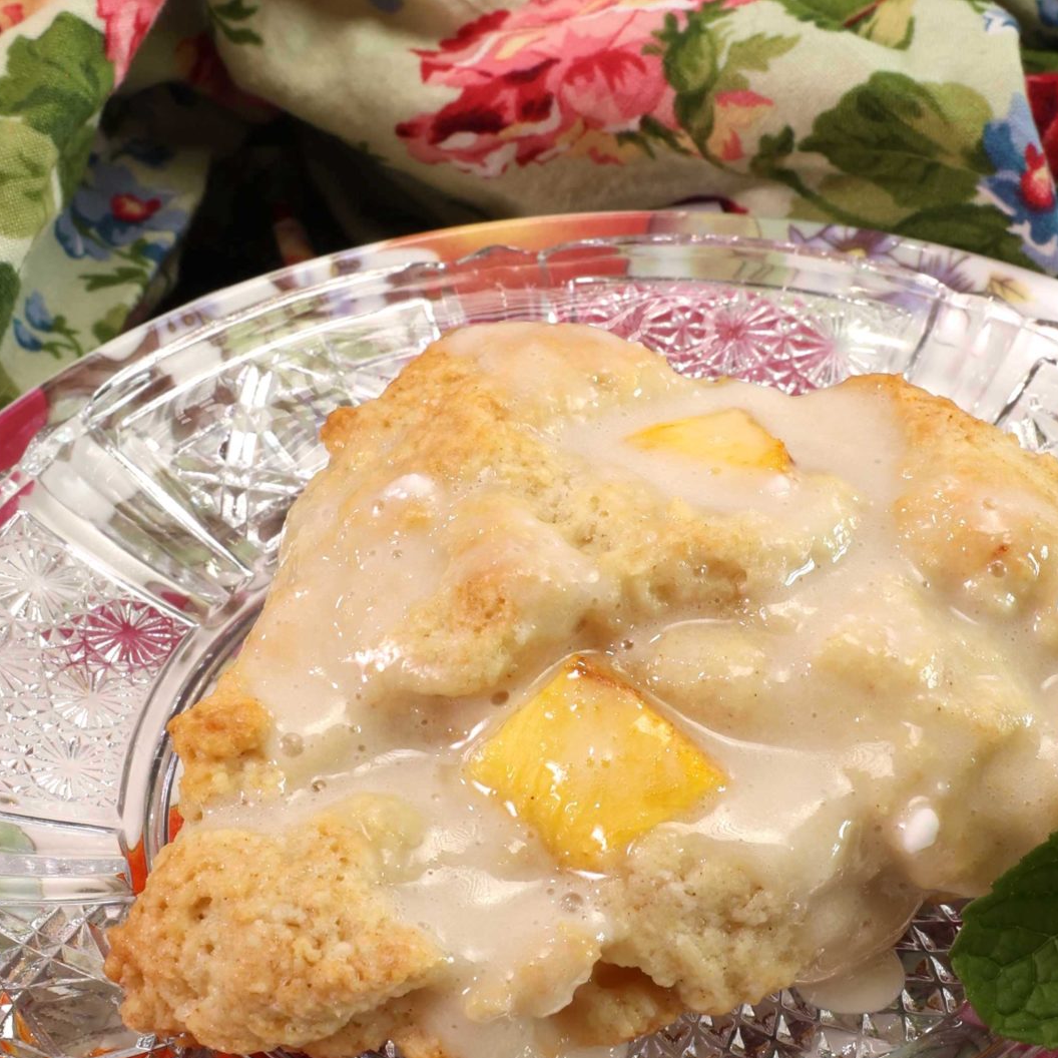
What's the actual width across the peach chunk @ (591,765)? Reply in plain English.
The width across the peach chunk @ (591,765) works out to 2.4 centimeters.
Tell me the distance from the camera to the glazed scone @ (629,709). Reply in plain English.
The glazed scone @ (629,709) sits 38.3 centimeters from the camera.
